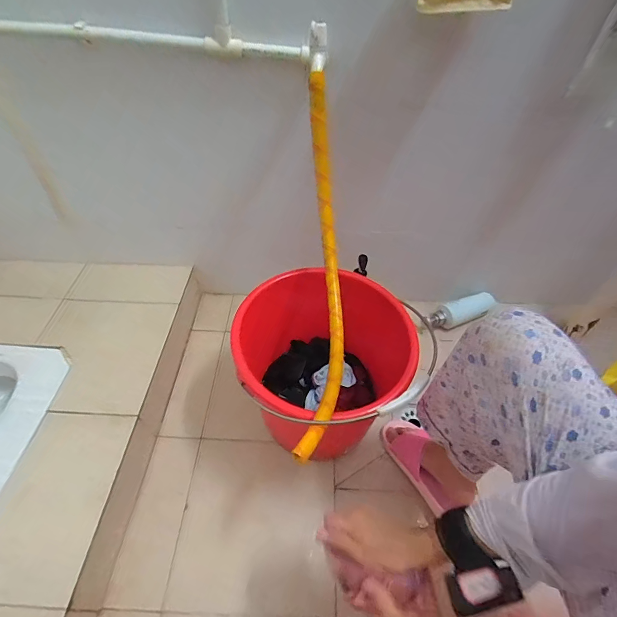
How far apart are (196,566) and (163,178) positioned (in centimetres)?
81.2

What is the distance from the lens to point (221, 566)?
663mm

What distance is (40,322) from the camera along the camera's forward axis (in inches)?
34.83

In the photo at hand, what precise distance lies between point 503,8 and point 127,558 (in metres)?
1.087

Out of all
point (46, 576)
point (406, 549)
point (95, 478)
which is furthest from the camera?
point (95, 478)

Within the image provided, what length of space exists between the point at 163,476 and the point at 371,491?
0.437 meters

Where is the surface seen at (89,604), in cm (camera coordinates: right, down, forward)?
(-35.7, 48.0, 58.9)

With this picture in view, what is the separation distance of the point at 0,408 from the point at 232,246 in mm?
625

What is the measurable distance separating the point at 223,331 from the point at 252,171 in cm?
43.9

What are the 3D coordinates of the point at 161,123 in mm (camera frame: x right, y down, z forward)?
(-303, -380, 744)

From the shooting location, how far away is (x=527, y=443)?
1.309 feet

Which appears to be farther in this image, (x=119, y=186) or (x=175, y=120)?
(x=119, y=186)

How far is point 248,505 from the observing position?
0.731 m

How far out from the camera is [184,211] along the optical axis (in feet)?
3.035

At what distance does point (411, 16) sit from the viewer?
50.3 cm

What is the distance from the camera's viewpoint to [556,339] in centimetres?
39.2

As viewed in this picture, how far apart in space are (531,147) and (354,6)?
54.8cm

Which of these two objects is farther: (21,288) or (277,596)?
(21,288)

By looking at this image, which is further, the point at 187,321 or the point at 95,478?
the point at 187,321

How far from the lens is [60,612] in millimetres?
538

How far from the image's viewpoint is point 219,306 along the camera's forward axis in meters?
1.064

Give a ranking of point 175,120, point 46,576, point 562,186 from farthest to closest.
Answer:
1. point 562,186
2. point 175,120
3. point 46,576

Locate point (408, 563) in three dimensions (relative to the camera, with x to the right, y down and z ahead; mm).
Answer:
(114, 292, 414)
